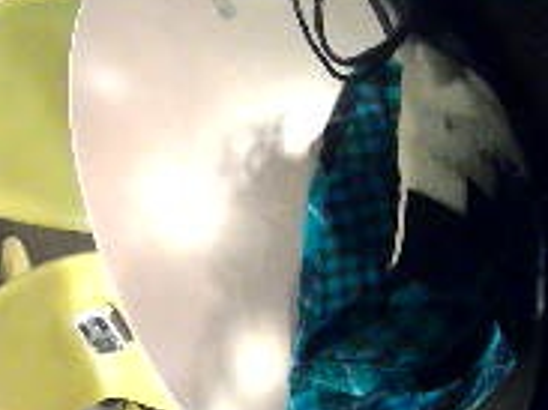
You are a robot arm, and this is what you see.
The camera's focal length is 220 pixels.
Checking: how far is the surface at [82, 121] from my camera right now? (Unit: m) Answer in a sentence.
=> The image puts the surface at [82, 121] at a depth of 0.125 m.
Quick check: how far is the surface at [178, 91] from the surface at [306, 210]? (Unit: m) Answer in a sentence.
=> The vector from the surface at [178, 91] to the surface at [306, 210] has a length of 0.098 m.
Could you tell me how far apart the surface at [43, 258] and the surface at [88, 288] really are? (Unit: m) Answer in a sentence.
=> The distance from the surface at [43, 258] to the surface at [88, 288] is 1.011 m.
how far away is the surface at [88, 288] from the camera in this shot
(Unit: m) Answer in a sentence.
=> The image puts the surface at [88, 288] at a depth of 0.422 m.
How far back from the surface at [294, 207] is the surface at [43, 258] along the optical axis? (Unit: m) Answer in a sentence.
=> From the camera, the surface at [43, 258] is more distant than the surface at [294, 207] by 0.738 m.
